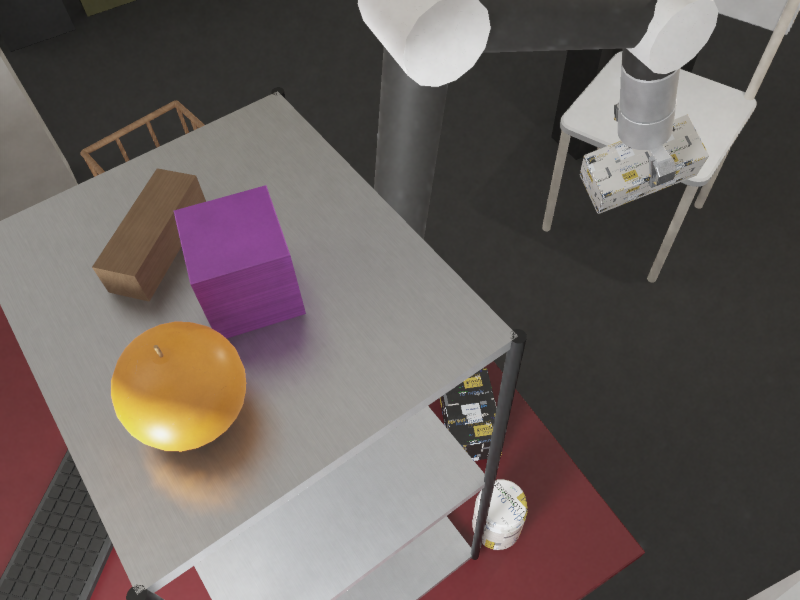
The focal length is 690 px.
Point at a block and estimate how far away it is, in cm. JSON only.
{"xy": [147, 236], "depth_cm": 50.4}
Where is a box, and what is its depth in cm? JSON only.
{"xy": [630, 167], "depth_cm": 103.3}
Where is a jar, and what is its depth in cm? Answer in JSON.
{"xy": [503, 515], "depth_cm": 88.2}
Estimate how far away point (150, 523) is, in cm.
41.6
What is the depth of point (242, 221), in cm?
45.8
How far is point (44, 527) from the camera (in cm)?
98.4
